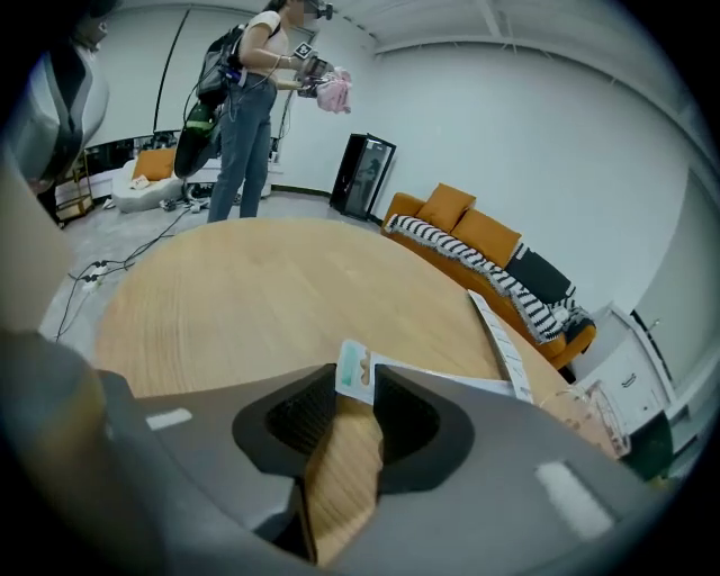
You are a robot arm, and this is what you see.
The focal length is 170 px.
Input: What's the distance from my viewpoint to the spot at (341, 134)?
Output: 2224mm
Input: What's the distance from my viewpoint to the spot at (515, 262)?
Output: 1125mm
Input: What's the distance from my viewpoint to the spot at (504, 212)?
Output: 1185mm
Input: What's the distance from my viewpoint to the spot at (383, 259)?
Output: 303mm
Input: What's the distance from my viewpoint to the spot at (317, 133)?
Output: 2056mm
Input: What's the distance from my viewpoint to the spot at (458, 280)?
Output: 1042mm
